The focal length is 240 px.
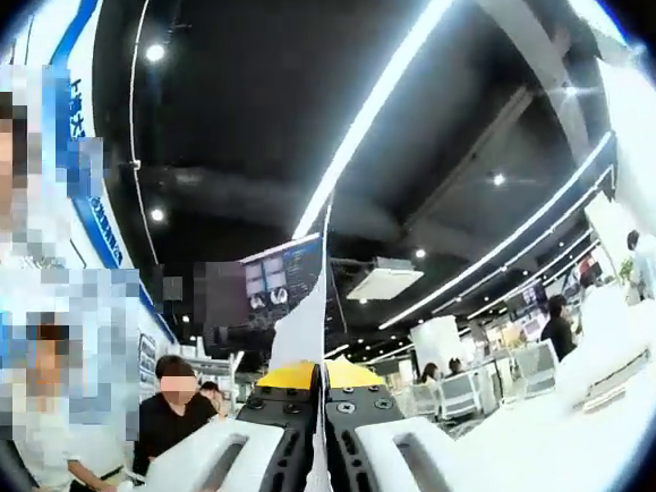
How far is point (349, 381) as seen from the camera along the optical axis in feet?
0.28

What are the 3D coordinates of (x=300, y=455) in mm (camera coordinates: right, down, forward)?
(-7, 58, 47)

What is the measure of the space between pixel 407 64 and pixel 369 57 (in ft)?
1.71

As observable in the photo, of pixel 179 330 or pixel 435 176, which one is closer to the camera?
pixel 435 176

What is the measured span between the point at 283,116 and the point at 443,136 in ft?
5.14

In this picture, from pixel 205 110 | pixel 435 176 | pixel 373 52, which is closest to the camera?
pixel 373 52

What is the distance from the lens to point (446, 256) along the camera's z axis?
11.963ft

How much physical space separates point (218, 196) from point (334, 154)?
1411mm

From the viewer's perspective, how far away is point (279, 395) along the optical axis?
75mm

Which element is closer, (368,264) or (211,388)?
(211,388)

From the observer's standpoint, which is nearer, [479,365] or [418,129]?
[418,129]

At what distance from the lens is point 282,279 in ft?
2.69

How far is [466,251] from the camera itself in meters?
3.59

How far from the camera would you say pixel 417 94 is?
5.564 ft

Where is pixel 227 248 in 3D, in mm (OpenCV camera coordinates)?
(-1319, 31, 2933)

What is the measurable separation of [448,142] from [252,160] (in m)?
2.00

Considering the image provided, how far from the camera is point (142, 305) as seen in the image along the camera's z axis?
2534 mm

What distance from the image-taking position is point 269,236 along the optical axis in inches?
112.71

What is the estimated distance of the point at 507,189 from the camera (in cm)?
256.4

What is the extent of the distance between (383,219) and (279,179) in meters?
1.36

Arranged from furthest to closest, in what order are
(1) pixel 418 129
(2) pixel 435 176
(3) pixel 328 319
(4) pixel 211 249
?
(4) pixel 211 249
(2) pixel 435 176
(1) pixel 418 129
(3) pixel 328 319

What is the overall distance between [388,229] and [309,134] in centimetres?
161.8

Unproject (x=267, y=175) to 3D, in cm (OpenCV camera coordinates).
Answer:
(-60.4, -72.4, 229.7)
